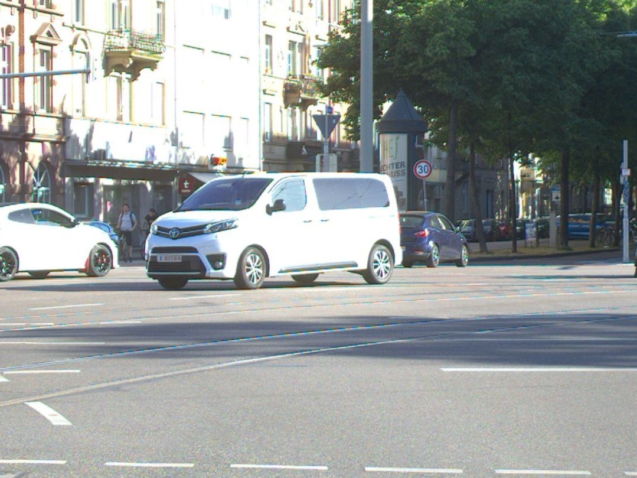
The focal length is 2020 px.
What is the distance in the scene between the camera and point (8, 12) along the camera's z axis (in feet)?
234

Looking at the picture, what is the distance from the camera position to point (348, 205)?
3324cm

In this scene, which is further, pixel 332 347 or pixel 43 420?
pixel 332 347

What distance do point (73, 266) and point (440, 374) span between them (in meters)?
22.2

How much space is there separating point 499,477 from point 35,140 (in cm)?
6382

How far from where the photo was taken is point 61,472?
1059cm

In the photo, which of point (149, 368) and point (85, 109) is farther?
point (85, 109)

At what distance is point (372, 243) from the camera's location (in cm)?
3378

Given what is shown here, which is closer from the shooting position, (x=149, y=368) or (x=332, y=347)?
(x=149, y=368)

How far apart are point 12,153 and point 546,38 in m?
19.2

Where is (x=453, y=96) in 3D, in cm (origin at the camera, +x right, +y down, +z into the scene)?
(469, -492, 7040)

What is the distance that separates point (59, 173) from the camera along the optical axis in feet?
248

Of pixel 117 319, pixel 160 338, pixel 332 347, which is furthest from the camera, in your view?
pixel 117 319

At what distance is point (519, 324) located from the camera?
2286 centimetres

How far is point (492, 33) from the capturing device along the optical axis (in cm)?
6929

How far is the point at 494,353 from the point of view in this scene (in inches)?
738

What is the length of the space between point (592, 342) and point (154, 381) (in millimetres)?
5743

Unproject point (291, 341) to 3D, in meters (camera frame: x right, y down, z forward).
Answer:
(-0.27, 1.00, 19.84)

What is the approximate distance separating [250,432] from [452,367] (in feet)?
15.9

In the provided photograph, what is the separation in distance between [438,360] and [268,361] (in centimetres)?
151

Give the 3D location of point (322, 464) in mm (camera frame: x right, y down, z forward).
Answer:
(20, 1229, 11135)

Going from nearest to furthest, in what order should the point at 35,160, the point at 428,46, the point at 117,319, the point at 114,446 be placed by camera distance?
the point at 114,446 < the point at 117,319 < the point at 428,46 < the point at 35,160

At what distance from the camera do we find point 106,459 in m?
11.1
